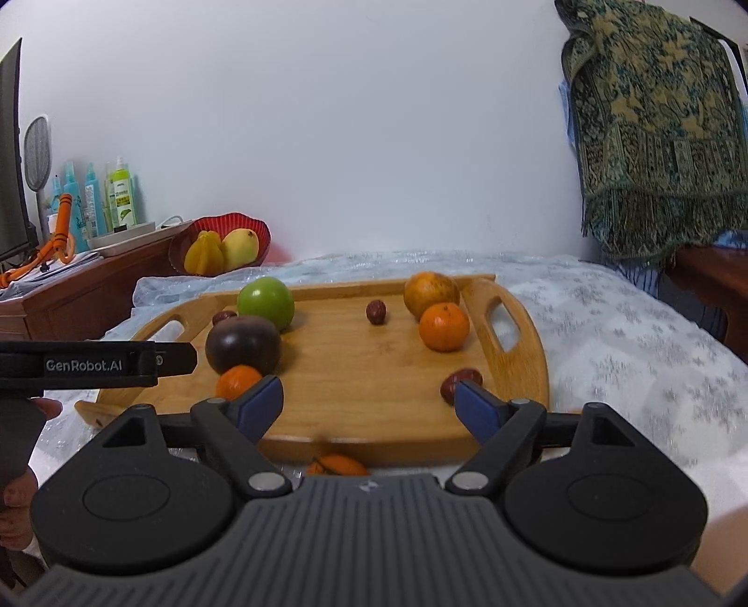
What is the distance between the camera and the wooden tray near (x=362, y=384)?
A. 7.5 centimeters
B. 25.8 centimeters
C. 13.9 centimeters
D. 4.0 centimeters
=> B.
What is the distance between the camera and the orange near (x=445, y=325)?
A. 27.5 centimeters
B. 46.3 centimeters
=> A.
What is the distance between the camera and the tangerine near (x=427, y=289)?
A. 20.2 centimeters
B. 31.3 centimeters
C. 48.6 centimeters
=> B.
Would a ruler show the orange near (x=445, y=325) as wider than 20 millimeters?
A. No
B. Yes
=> B.
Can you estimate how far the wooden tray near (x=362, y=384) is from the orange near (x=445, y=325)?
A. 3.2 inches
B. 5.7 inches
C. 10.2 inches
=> A.
